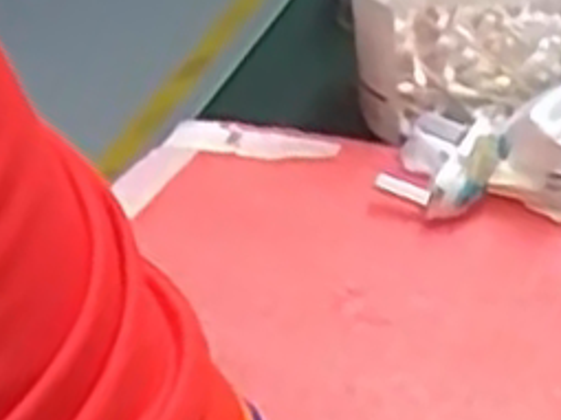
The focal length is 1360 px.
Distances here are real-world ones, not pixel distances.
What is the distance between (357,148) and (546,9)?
9.6 cm

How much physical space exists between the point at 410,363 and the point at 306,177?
0.388 ft

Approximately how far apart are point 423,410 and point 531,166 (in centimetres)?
11.9

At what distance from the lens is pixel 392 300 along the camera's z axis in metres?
0.472

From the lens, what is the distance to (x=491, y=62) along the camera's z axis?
1.794 feet

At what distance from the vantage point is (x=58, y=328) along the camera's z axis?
0.805ft

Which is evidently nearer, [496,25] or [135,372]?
[135,372]

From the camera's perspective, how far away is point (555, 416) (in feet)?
1.380

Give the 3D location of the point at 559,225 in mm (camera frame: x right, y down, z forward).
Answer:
(104, 6, 499)

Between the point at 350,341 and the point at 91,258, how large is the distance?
21.0 cm

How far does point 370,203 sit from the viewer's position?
0.518m

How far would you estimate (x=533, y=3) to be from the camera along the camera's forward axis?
54.6cm

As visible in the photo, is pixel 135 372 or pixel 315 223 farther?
pixel 315 223

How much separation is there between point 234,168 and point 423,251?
0.092 m

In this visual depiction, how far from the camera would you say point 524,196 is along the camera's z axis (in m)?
0.505

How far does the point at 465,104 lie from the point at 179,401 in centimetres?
30.8

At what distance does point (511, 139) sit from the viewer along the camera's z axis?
1.657 feet

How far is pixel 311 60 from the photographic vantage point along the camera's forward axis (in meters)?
0.702

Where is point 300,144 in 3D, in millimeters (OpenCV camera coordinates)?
(8, -27, 553)

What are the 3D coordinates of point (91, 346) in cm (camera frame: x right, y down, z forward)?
(-3.3, 2.4, 25.0)
